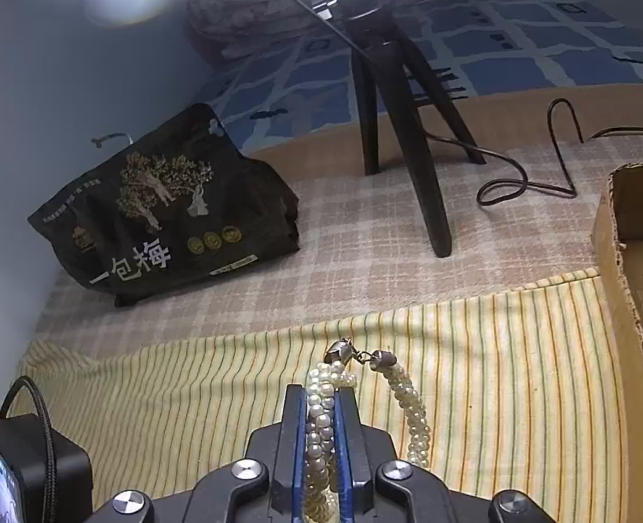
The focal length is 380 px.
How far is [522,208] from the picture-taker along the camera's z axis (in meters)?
0.26

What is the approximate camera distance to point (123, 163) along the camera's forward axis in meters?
0.26

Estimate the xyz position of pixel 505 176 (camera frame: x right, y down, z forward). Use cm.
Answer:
(15.6, -7.5, 29.2)

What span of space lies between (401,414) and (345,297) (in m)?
0.10

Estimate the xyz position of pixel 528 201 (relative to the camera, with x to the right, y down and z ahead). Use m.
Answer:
(0.163, -0.050, 0.266)

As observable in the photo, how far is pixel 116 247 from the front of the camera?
318 mm

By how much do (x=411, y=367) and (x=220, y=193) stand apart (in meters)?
0.18

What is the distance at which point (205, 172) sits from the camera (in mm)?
271

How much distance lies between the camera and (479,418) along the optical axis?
183 millimetres

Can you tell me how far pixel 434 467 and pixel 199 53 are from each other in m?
1.10

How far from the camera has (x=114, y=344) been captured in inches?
13.32

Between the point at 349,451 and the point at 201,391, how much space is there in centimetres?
20.8

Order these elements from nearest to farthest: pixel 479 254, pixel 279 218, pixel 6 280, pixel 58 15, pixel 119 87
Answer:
pixel 479 254, pixel 279 218, pixel 6 280, pixel 58 15, pixel 119 87

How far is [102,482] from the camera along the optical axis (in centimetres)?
23.9

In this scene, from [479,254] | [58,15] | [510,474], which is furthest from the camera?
[58,15]

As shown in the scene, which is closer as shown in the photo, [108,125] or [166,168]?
[166,168]

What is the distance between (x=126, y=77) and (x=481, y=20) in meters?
0.73

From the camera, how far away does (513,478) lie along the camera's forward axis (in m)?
0.15

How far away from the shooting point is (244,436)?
0.23 metres

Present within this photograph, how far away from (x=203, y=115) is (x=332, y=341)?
0.18 m

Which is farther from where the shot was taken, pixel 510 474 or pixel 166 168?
pixel 166 168

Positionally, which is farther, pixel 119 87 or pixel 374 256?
pixel 119 87

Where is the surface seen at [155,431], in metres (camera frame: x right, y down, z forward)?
(-0.130, 0.131, 0.254)
